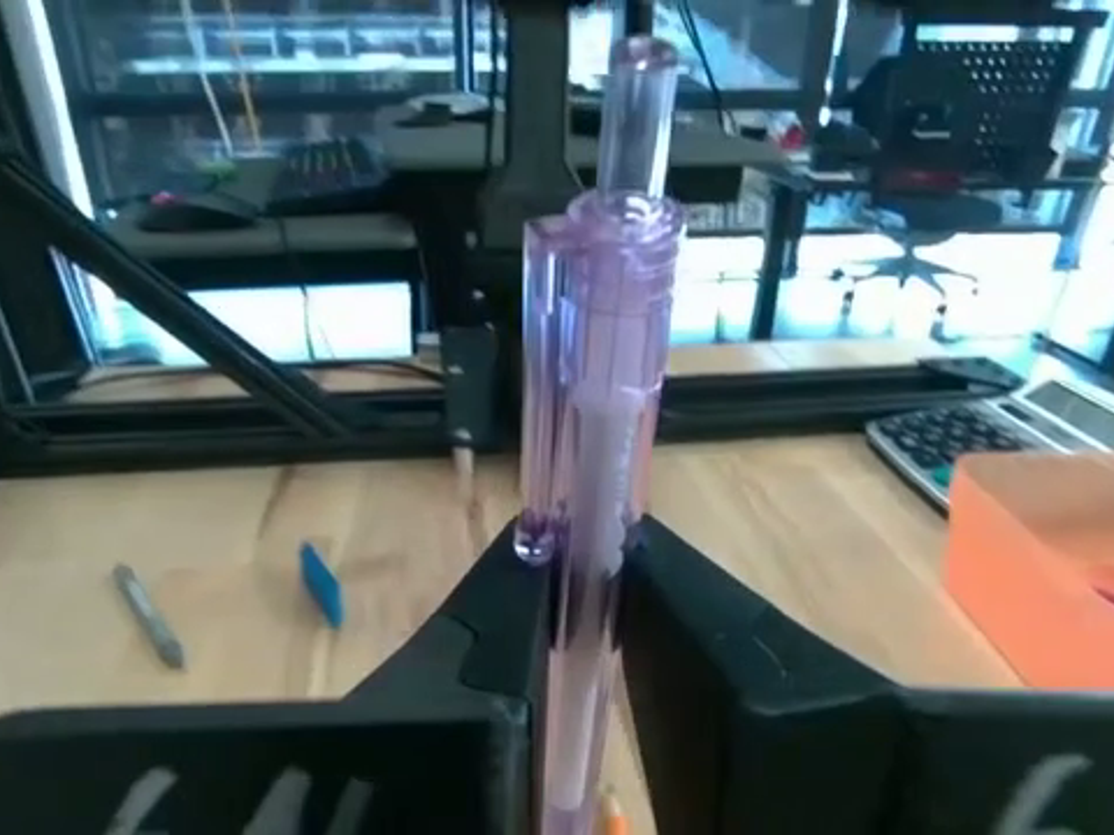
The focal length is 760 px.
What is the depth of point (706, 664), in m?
0.07
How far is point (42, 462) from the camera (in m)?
0.48
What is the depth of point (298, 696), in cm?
32.2
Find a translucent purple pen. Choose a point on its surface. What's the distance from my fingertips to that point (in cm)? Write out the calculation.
Where the fingertips would meet: at (589, 548), depth ≈ 10.9 cm
Translucent purple pen: at (604, 253), depth ≈ 7.6 cm
Forward = object depth − fingertip depth = 7.6 − 10.9 = -3.3 cm
Right of the fingertips ≈ -0.2 cm
Down from the fingertips ≈ -3.5 cm
Straight-line distance = √(forward² + right² + down²) = √((-3.3)² + (-0.2)² + (-3.5)²) = 4.8 cm
